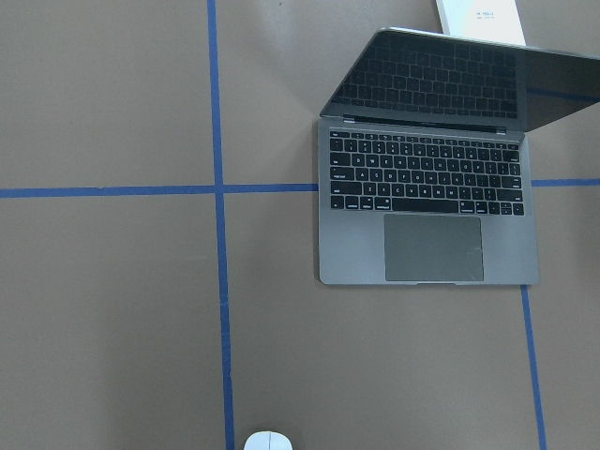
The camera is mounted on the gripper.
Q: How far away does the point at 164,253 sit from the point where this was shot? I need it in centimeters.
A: 50.3 cm
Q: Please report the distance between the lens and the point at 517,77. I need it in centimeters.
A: 43.7 cm
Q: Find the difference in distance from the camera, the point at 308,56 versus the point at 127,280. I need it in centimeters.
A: 8.2 cm
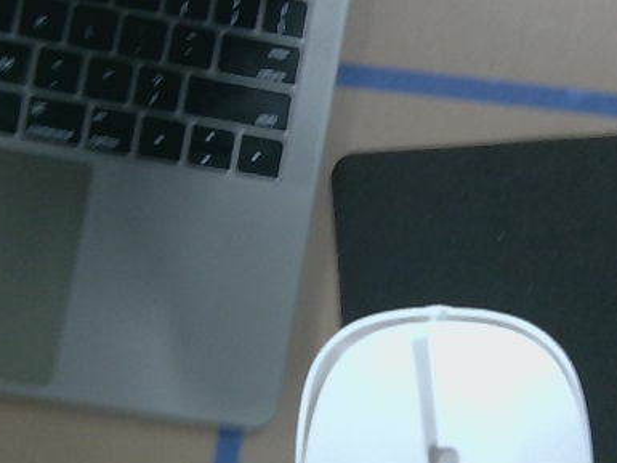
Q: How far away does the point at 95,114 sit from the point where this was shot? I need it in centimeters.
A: 29.5 cm
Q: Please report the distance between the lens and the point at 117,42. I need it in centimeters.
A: 29.6 cm
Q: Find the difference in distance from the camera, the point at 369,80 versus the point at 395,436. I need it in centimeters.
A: 14.2 cm
